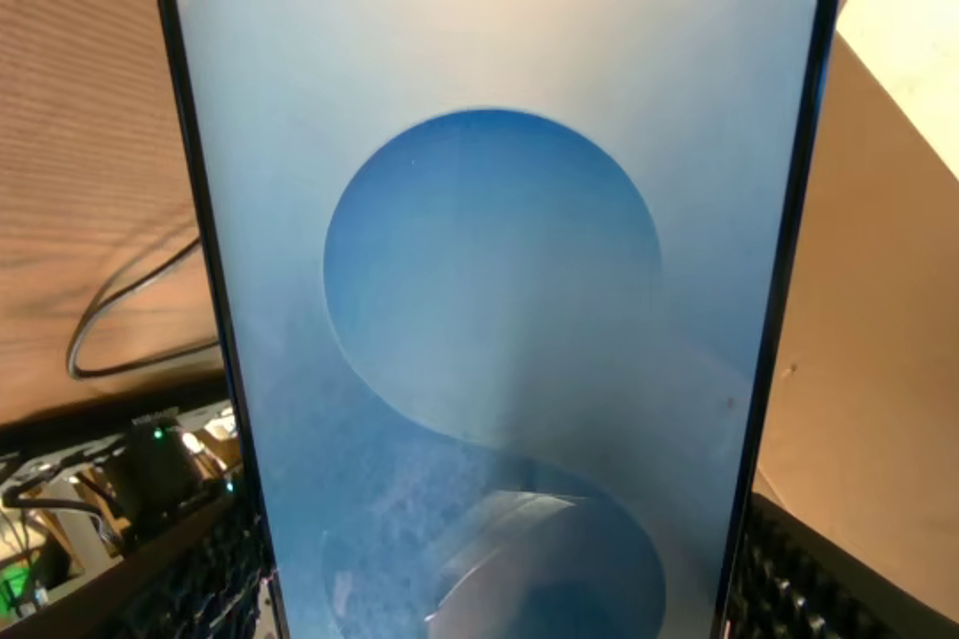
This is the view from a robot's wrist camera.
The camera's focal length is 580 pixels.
how much distance between gripper fingers and the slim black-framed teal-screen phone located at (501, 171)
A. 5.8 centimeters B. 2.8 centimeters
Answer: A
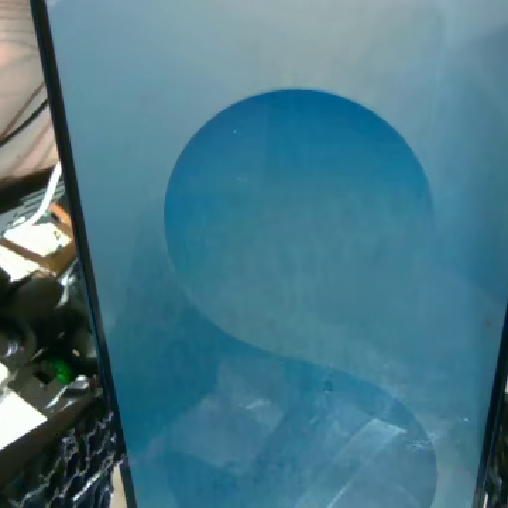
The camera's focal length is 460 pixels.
how much distance between gripper fingers and the slim black-framed teal-screen phone located at (302, 138)
A. 3.1 centimeters B. 5.7 centimeters
Answer: B
